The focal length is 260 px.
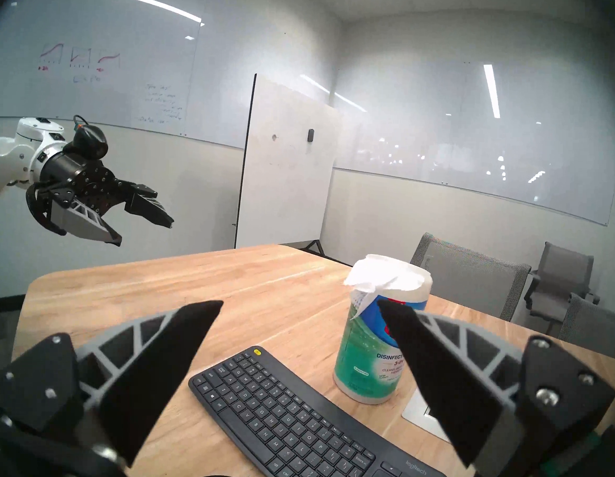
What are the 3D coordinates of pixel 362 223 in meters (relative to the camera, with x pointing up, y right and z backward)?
(0.176, 0.625, -2.877)

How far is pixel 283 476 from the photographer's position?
236 millimetres

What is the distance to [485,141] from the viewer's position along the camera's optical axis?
209.7 centimetres

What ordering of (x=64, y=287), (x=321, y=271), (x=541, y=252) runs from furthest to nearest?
(x=541, y=252) > (x=321, y=271) > (x=64, y=287)

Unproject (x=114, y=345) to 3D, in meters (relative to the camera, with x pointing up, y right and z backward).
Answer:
(-0.030, -0.055, -0.064)

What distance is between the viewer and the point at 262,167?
2.165 meters

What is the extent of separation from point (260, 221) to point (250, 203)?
21.5 cm

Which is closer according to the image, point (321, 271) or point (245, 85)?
point (321, 271)

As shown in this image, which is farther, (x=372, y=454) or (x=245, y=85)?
(x=245, y=85)

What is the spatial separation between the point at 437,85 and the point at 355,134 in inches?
37.48

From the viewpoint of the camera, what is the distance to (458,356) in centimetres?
6.6

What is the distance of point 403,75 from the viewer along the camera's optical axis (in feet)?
8.052

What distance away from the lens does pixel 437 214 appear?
2407 millimetres

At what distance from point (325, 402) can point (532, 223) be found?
2.476m

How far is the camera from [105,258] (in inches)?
63.56

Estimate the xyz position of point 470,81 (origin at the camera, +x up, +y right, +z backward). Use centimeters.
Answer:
(143.7, 151.4, -209.5)

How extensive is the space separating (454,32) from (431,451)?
10.442 feet

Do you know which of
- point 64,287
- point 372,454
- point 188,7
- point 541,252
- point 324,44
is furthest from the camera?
point 324,44

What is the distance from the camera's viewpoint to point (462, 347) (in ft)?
0.234

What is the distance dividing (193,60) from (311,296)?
1.955 m

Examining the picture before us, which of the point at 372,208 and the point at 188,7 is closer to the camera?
the point at 188,7

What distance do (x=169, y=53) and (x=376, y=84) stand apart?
205.5 cm

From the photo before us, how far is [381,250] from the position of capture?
2774 mm
